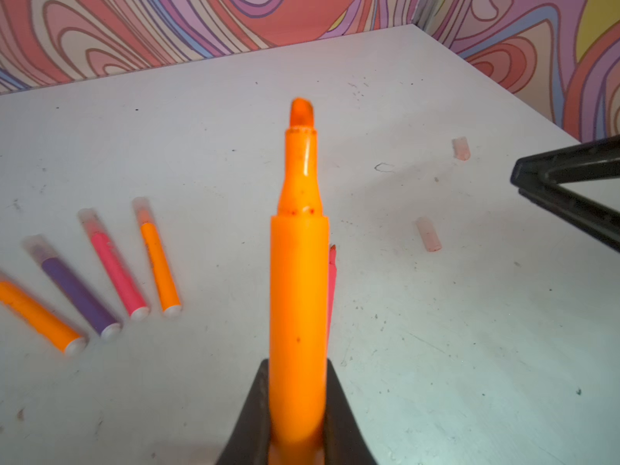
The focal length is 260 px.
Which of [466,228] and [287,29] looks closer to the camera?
[466,228]

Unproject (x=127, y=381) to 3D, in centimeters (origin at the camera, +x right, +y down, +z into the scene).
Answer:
(-15.0, 11.4, 20.4)

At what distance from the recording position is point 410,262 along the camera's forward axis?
0.306 m

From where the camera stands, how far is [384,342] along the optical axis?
0.257m

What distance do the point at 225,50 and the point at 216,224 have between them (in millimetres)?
382

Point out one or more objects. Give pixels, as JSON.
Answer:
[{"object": "raised pen", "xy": [298, 282]}]

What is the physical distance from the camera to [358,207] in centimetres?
33.3

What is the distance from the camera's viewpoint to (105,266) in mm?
235

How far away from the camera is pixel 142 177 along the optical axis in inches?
11.95

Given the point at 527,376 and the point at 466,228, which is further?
the point at 466,228

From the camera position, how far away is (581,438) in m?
0.245

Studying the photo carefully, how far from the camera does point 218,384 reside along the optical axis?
0.707 feet

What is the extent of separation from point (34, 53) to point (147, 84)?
15.3 centimetres

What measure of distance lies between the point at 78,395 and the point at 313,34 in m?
0.669

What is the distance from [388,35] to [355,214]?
491 mm

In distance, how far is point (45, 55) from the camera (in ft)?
1.173

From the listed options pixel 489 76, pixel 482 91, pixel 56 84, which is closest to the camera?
pixel 56 84

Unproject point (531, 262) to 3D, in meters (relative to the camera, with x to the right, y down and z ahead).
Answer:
(0.266, 0.033, 0.333)
